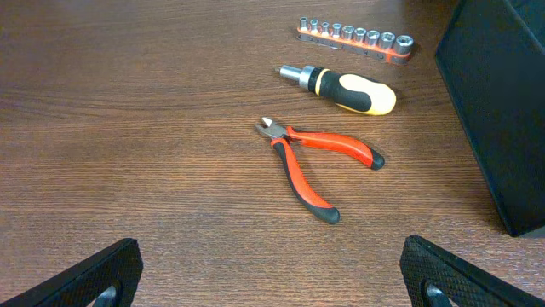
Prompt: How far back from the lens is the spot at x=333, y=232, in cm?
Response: approx. 19.6 centimetres

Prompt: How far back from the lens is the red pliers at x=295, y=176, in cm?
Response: approx. 20.9 centimetres

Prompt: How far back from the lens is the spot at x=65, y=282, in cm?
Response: approx. 6.3 centimetres

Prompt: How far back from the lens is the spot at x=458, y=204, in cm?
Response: approx. 19.6 centimetres

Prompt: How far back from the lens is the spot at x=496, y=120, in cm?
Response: approx. 19.3 centimetres

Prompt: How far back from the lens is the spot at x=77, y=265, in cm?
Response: approx. 7.1 centimetres

